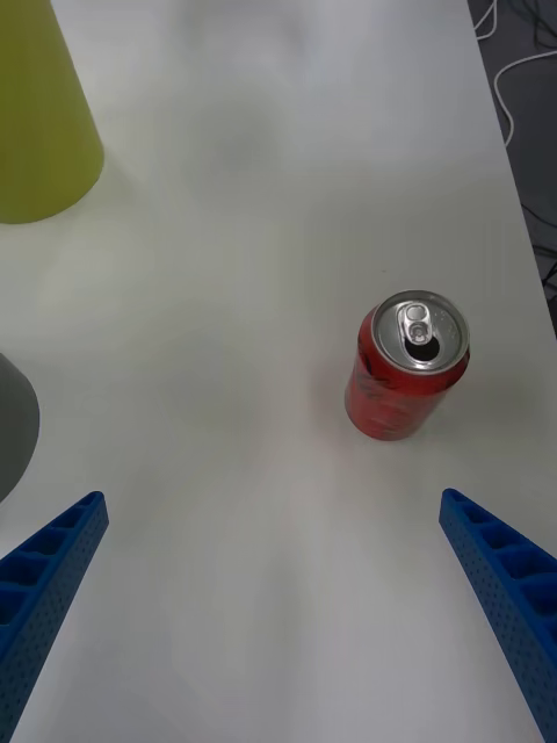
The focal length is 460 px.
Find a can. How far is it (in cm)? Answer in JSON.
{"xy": [405, 356], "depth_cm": 25.4}
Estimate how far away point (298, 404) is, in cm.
37.3
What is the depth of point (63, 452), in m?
0.369
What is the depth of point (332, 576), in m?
0.320
